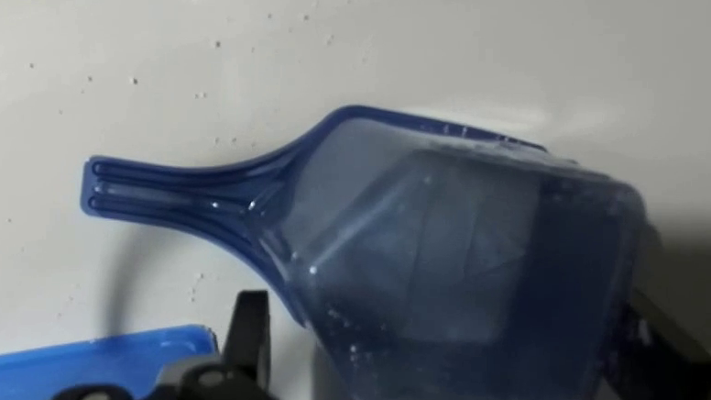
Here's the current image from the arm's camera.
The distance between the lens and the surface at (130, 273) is 7 inches.
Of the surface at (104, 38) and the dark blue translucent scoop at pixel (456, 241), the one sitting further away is the surface at (104, 38).
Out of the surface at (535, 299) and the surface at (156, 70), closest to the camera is the surface at (535, 299).
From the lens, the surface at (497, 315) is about 5 inches away.
